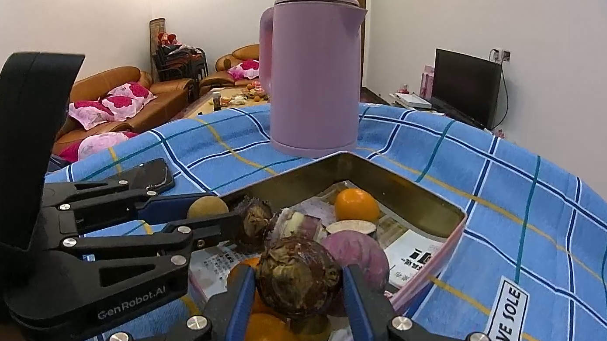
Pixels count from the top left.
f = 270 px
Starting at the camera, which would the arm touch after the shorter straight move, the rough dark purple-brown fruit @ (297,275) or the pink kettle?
the rough dark purple-brown fruit
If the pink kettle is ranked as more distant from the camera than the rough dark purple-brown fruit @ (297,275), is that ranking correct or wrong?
correct
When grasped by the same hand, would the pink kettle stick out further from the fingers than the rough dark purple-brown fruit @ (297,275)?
yes
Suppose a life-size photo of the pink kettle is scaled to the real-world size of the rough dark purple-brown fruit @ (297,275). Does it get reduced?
yes
